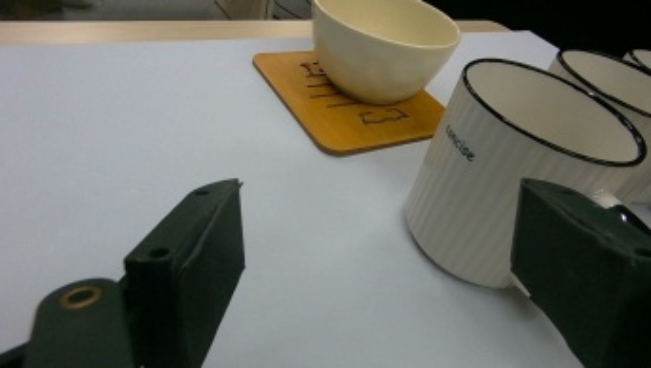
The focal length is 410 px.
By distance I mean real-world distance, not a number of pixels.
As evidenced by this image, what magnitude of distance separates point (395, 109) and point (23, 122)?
9.97 inches

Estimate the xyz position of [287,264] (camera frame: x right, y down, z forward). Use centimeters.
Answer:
(-1.9, 4.0, 20.9)

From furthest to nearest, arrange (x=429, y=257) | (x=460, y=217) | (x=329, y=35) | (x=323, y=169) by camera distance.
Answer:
(x=329, y=35), (x=323, y=169), (x=429, y=257), (x=460, y=217)

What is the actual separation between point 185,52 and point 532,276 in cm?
32.5

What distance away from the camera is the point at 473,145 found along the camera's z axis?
17.9 centimetres

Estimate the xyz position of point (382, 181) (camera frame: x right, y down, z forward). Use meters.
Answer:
(0.038, -0.002, 0.273)

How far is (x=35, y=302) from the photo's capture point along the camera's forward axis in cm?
17.1

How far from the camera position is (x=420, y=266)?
8.88 inches

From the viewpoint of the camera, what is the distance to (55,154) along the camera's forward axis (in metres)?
0.23

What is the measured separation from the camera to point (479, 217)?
19.2cm

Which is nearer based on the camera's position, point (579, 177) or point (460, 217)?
point (579, 177)

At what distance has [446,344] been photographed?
194 millimetres

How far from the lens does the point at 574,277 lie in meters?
0.08

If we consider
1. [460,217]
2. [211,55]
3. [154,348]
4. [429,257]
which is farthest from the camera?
[211,55]

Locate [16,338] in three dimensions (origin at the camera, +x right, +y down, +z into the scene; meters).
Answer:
(-0.116, 0.058, 0.160)

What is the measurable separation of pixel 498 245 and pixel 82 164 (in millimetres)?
224

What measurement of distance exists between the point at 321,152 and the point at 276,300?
118 millimetres

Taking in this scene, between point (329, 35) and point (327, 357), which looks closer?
point (327, 357)

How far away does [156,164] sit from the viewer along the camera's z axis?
242mm

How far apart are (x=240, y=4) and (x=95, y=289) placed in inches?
78.57

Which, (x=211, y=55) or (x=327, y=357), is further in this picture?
(x=211, y=55)

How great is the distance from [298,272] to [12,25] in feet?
1.13

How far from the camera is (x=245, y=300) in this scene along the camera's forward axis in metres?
0.19
